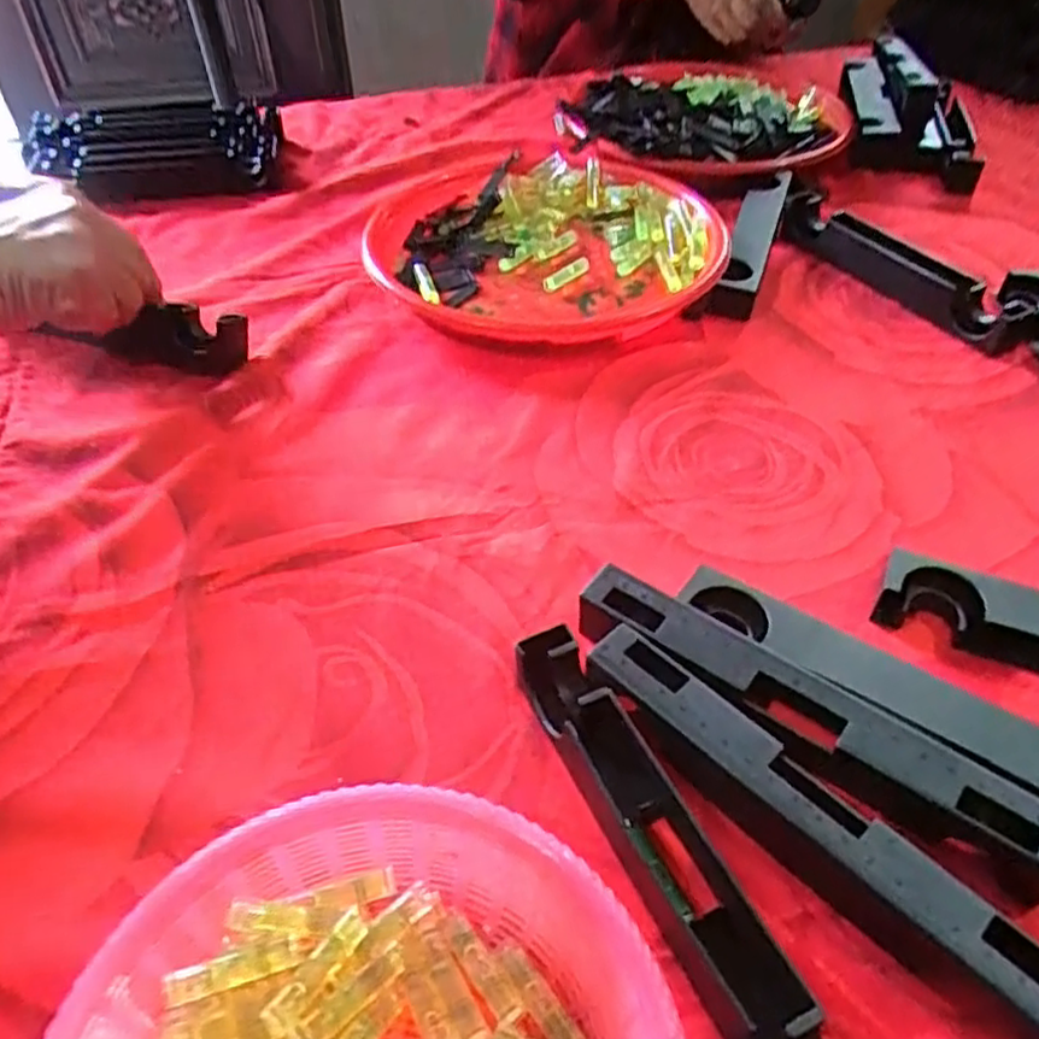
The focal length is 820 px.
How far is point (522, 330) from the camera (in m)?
0.599
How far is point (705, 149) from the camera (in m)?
0.742
